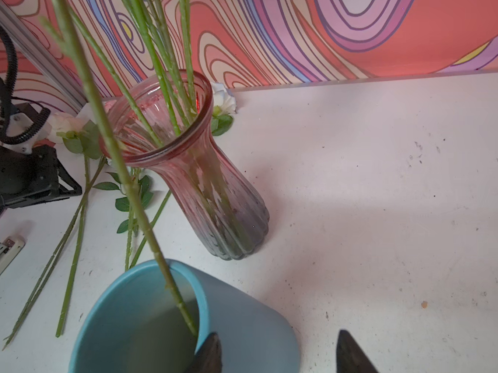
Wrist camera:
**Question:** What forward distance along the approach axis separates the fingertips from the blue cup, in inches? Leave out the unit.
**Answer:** 1.3

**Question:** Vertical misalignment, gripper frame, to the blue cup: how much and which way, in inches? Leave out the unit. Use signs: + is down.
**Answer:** 2.1

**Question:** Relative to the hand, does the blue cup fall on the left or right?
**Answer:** left

